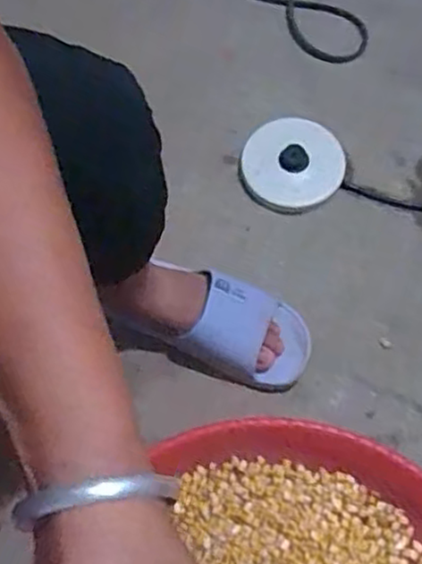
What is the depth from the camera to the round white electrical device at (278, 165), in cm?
84.1
